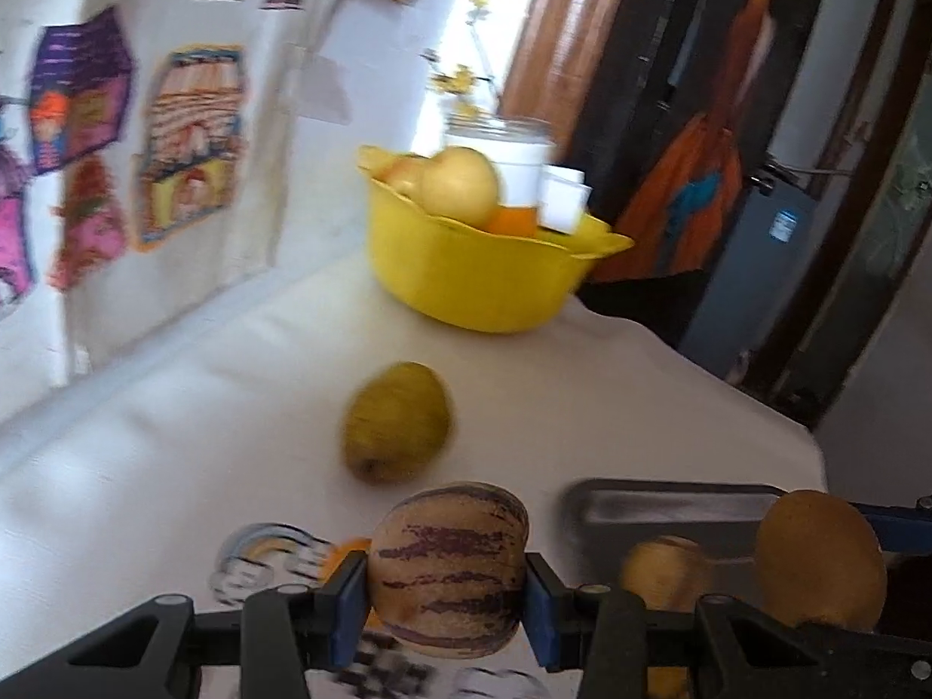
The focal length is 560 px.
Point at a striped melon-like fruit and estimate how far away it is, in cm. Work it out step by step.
Position in the image: (448, 555)
Edge pixels: (439, 656), (453, 485)
Span in pixels = sqrt((453 - 439)**2 + (656 - 485)**2) = 172 px
Physical span ~ 4.5 cm
Depth = focal length * physical span / span in pixels = 560 * 4.5 / 172 = 14.7 cm
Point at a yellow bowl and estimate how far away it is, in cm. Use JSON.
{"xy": [461, 276], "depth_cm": 37.1}
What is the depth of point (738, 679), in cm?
6.6
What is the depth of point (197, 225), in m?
0.272
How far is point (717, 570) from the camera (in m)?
0.291
